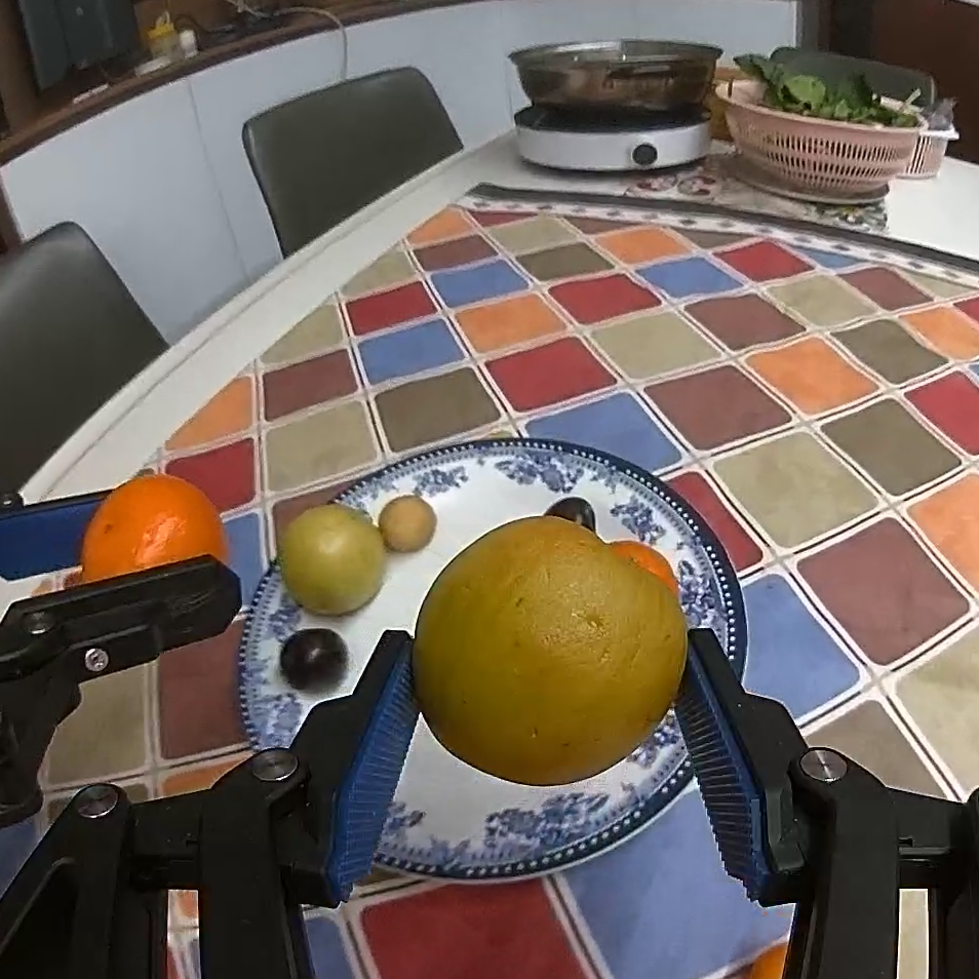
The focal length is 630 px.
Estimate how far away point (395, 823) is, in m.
0.20
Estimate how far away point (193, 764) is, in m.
0.22
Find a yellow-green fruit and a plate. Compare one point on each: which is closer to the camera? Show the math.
Yellow-green fruit: at (546, 649), depth ≈ 9.6 cm
Plate: at (461, 820), depth ≈ 20.0 cm
Compare the depths: 9.6 < 20.0
Answer: yellow-green fruit
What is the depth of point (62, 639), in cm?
8.5
